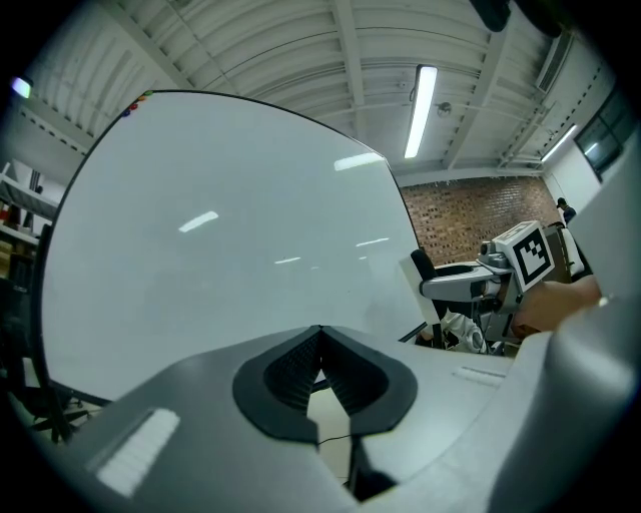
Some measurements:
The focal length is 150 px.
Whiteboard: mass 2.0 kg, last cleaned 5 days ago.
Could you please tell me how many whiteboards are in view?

Just one

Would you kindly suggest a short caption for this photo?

Robot gripper facing a large whiteboard in a workshop

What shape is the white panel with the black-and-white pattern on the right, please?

The panel is roughly square.

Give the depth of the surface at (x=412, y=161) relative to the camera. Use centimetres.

Close to 251.5 centimeters.

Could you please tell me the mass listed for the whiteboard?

The whiteboard's listed mass is 2.0 kg.

